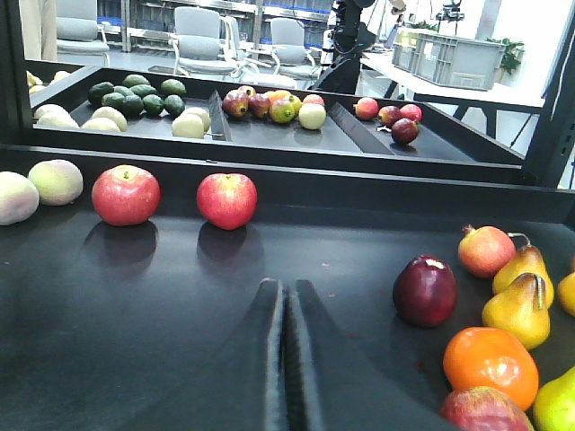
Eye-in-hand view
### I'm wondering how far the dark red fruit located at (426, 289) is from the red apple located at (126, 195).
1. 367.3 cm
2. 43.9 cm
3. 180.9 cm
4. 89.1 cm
2

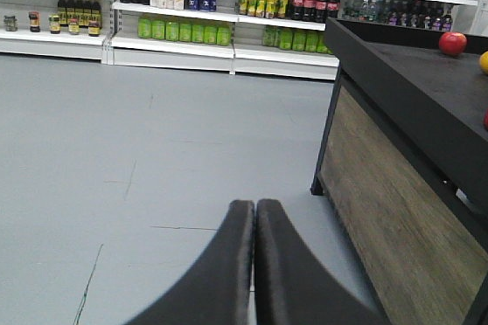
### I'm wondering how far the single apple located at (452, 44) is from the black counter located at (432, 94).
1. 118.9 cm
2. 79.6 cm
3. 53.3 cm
2

